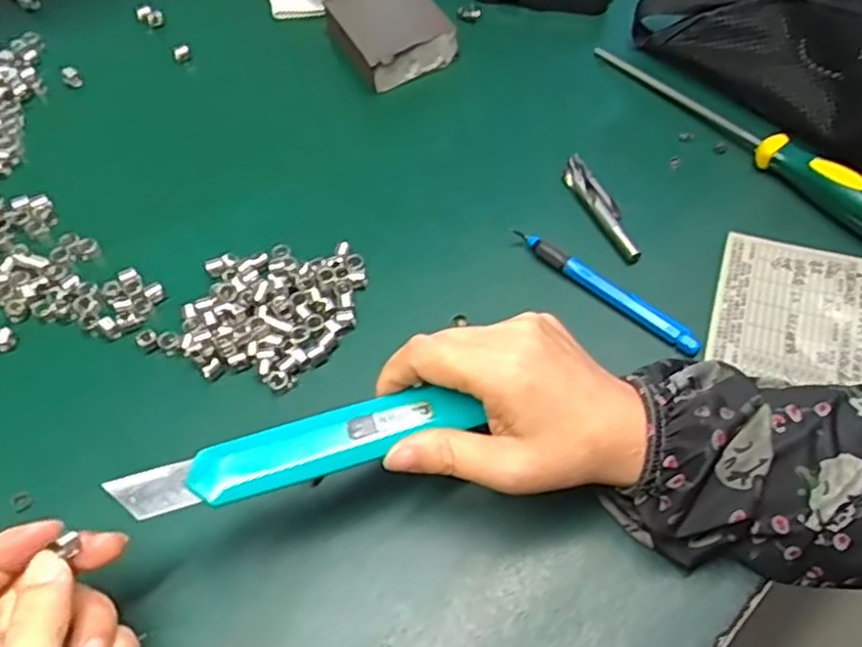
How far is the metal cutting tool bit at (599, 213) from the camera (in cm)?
44.1
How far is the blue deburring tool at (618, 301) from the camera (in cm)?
40.7
